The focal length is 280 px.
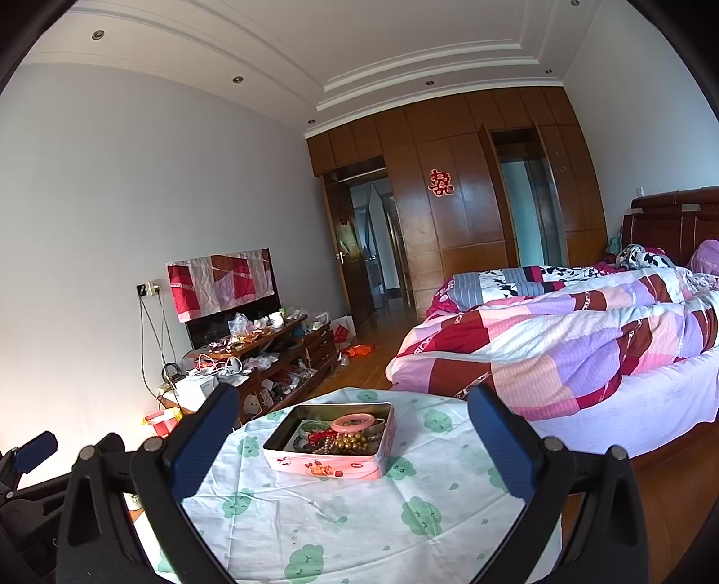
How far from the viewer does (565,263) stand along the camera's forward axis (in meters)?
2.316

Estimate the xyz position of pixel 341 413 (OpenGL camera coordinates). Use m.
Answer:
(-0.018, -0.203, -0.499)

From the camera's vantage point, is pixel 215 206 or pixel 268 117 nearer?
pixel 215 206

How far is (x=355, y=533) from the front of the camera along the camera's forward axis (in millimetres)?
245

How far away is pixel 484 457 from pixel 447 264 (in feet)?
9.567

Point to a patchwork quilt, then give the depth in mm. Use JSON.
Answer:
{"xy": [562, 333], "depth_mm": 589}

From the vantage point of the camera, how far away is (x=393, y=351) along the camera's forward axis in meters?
2.491

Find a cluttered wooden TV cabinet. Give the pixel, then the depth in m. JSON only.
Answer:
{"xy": [270, 360], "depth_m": 1.610}

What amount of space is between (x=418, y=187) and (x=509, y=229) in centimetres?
114.2

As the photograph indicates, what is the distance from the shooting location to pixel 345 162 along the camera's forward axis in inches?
124.30

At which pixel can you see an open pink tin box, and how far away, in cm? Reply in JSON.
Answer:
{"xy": [324, 465], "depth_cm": 35.7}

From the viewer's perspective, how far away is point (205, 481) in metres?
0.347

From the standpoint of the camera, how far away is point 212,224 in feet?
6.031

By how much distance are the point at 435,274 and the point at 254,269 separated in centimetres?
203.6

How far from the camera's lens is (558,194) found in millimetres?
2079

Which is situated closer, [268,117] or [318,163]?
[268,117]

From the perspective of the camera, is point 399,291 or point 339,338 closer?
point 339,338

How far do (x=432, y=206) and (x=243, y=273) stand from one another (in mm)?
2178

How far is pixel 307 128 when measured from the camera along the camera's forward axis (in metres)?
3.077

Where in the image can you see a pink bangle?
[354,422]

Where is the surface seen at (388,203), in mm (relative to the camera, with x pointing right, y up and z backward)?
(569, 1587, -4022)
